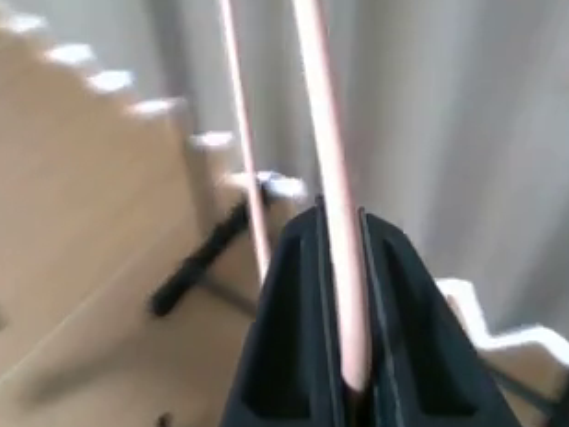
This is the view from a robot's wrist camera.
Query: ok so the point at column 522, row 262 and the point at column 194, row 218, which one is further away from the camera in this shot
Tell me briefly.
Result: The point at column 194, row 218 is further away.
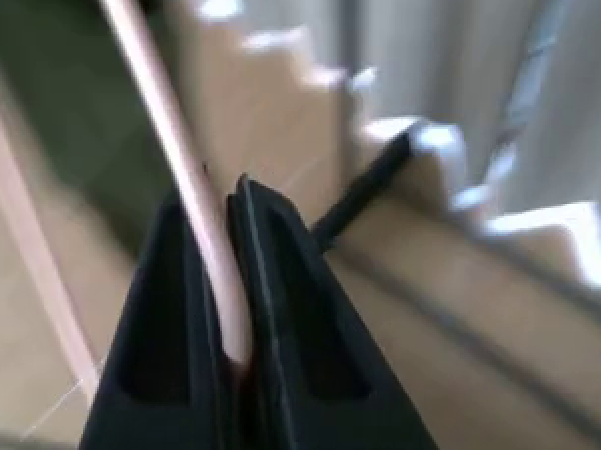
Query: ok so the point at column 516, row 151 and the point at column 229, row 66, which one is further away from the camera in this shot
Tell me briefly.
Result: The point at column 229, row 66 is further away.
